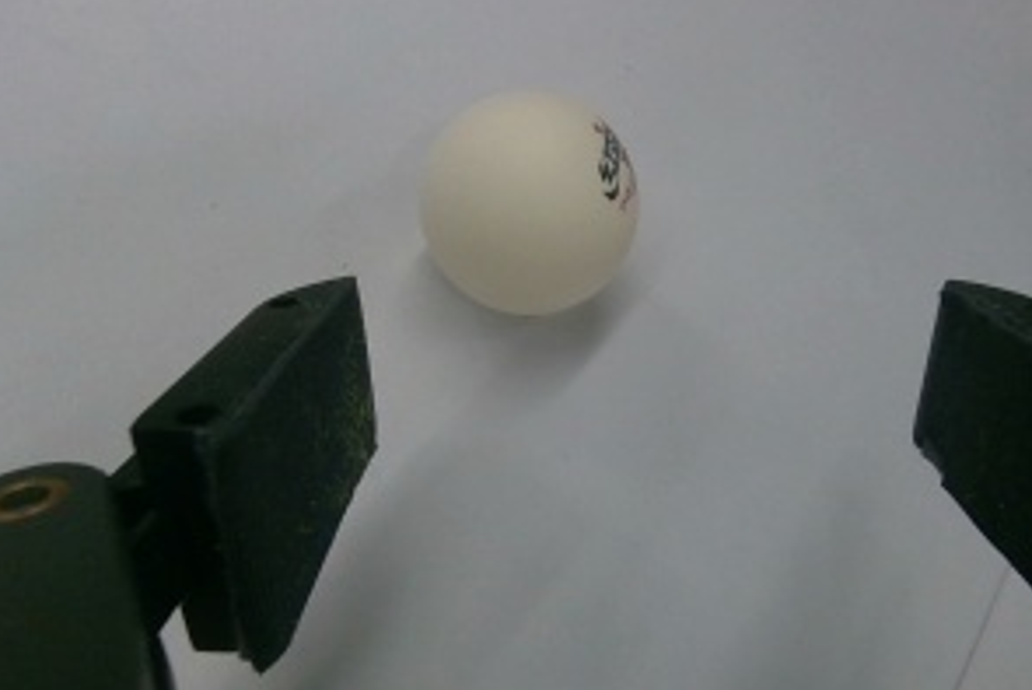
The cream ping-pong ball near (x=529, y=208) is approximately 3.7 centimetres in width.
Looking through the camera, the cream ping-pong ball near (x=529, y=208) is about 12.3 centimetres away.
